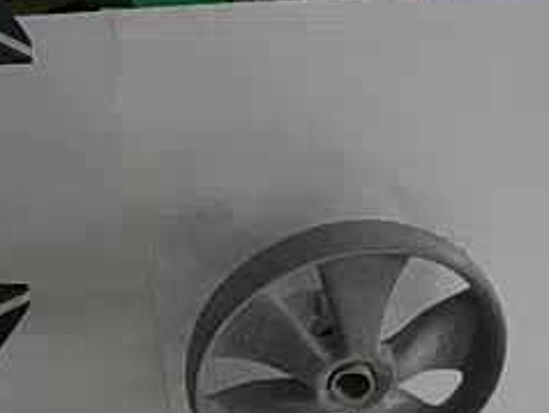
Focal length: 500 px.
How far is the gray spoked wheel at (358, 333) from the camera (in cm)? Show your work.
Actual size ~ 25.5 cm
Endpoints: (194, 333), (504, 333)
Size in pixels = 504 - 194 = 310 px
Depth = focal length * actual size / size in pixels = 500 * 25.5 / 310 = 41.1 cm
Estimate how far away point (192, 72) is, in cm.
44.1
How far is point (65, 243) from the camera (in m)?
0.514
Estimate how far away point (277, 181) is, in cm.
48.1
